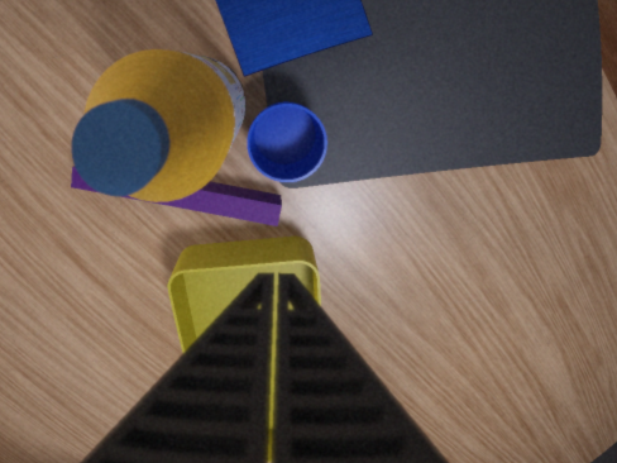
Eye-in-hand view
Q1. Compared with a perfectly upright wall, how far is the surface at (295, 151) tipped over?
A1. 90 deg

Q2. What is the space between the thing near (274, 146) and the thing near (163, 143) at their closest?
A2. 0.006m

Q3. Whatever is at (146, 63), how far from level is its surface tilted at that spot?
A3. 59 deg

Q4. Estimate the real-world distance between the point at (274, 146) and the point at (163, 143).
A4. 0.158m

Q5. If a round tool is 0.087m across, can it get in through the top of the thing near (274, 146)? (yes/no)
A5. no

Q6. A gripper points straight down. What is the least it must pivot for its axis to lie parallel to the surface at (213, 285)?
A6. 90 deg

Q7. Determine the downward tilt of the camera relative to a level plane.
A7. 68 deg

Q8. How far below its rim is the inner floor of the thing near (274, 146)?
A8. 0.035m

